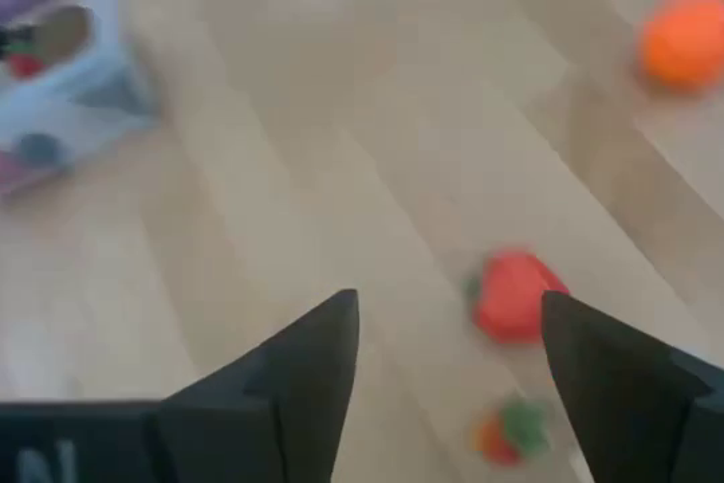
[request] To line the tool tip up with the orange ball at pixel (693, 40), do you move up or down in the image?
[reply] up
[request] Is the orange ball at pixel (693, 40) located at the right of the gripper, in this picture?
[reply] yes
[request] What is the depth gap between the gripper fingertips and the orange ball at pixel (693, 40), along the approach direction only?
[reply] 6.6 inches
